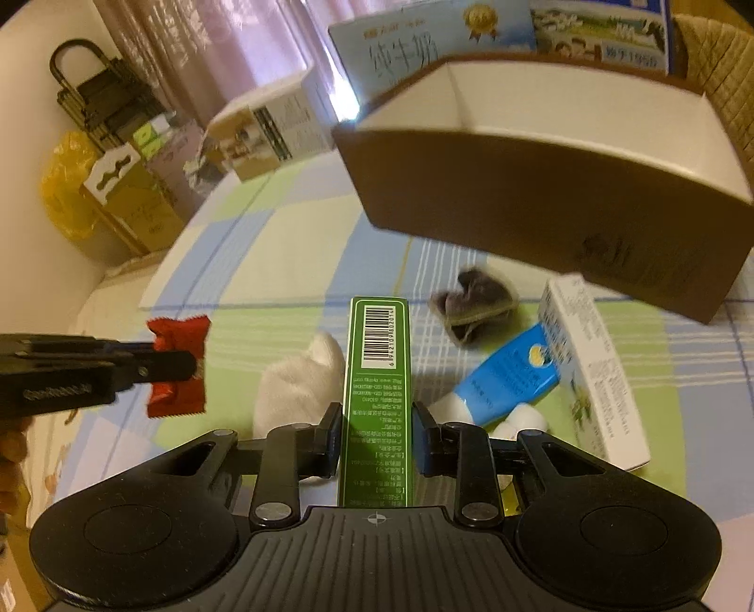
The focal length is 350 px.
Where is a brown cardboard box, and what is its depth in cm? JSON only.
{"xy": [611, 175], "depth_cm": 16.4}
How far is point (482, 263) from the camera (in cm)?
29.6
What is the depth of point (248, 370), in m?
0.309
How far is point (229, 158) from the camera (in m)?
0.528
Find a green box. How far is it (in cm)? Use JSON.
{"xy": [375, 455], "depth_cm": 12.4}
